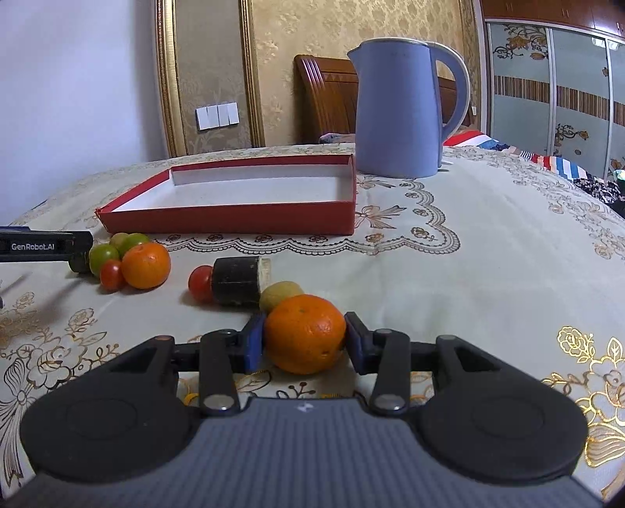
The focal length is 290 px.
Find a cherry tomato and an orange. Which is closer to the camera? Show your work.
Cherry tomato: at (200, 283), depth ≈ 19.3 cm
Orange: at (305, 338), depth ≈ 11.2 cm
Depths: 11.2 < 19.3
Closer to the camera: orange
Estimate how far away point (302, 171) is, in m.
0.438
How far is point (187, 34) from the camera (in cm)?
83.6
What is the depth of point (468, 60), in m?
2.034
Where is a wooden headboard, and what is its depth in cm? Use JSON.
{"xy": [324, 93], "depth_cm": 122.9}
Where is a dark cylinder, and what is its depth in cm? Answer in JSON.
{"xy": [238, 280], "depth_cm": 18.1}
